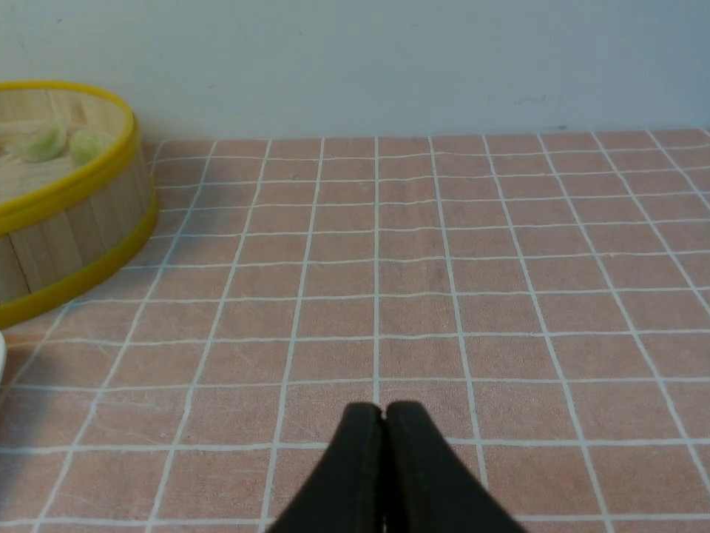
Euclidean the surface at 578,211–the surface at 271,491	30.2 cm
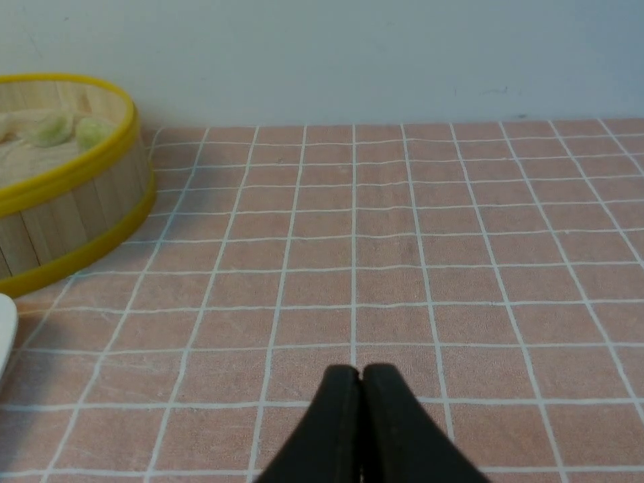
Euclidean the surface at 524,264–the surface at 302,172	22.0 cm
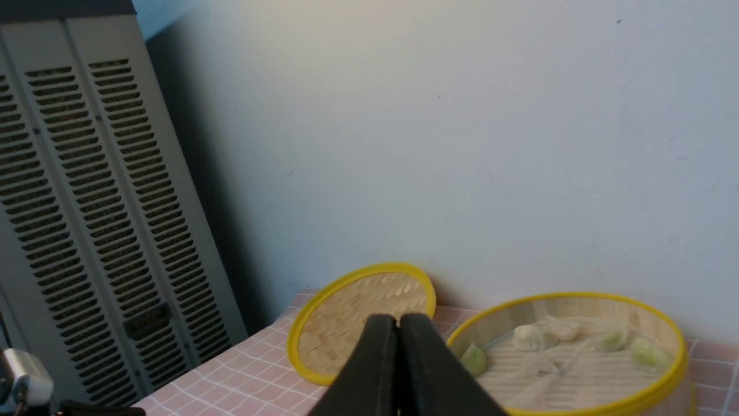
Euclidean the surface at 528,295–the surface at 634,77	34.9 cm
